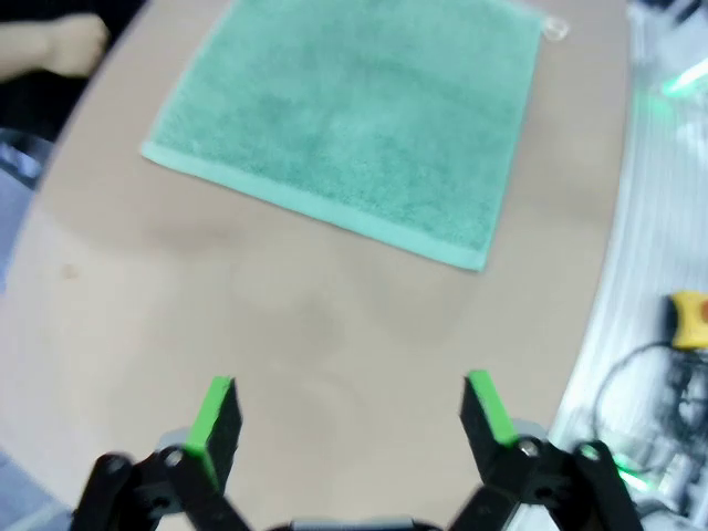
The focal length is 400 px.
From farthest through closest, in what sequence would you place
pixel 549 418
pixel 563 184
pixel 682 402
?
pixel 682 402 → pixel 563 184 → pixel 549 418

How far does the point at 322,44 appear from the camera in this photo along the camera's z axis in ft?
1.209

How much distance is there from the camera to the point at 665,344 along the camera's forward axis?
1.503 feet

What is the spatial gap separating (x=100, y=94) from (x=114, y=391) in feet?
1.065

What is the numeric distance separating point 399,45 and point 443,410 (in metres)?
0.357

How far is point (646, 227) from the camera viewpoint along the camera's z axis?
1.588 feet

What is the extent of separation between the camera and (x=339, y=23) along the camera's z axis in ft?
1.220

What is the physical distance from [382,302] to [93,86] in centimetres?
41.0

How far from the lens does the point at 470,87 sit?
362mm

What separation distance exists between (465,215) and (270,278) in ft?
0.589

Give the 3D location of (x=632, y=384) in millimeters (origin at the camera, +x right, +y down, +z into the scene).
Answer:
(393, 159, 453)

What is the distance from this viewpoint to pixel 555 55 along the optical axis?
0.370m

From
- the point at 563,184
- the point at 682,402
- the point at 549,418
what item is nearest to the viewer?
the point at 549,418

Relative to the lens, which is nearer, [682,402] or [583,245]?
[583,245]

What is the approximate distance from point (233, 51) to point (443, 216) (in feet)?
0.907

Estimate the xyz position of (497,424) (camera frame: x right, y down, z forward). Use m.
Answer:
(0.042, 0.044, 0.105)

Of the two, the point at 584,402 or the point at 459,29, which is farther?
the point at 584,402

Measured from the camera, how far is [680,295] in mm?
434

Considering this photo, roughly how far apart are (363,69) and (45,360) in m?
0.446

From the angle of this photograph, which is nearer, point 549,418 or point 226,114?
point 549,418

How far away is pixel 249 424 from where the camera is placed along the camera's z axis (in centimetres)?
32.4

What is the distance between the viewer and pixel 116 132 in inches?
14.07

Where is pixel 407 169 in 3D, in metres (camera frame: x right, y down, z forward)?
(0.049, -0.091, 0.351)
